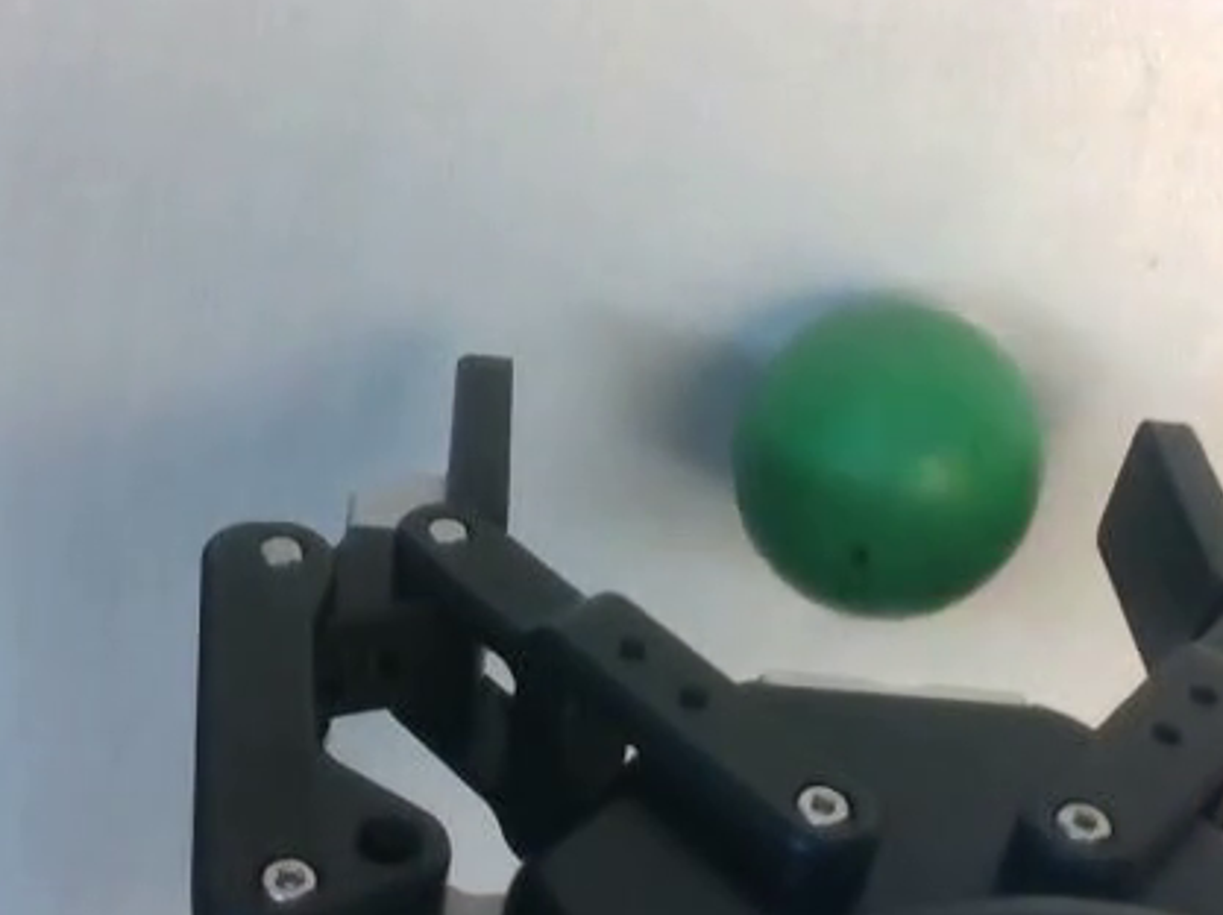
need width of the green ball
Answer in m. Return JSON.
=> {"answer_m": 0.041}
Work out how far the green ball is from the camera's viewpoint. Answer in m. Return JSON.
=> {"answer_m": 0.232}
